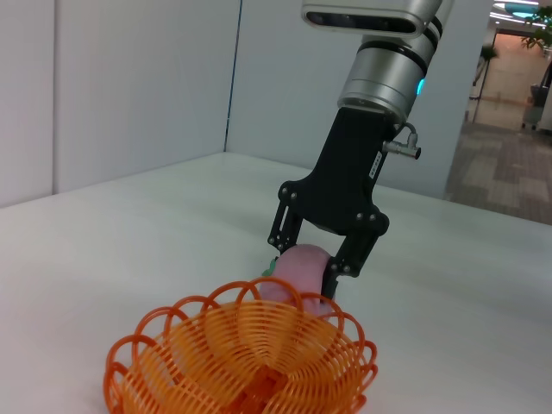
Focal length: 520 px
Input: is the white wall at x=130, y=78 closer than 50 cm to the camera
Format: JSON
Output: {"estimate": false}
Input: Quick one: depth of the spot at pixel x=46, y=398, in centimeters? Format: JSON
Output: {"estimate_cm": 32.8}
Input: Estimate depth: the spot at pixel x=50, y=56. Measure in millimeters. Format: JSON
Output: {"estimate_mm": 606}
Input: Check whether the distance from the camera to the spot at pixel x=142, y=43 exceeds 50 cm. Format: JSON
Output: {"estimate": true}
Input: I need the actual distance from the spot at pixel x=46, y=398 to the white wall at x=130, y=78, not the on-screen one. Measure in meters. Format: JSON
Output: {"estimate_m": 0.516}
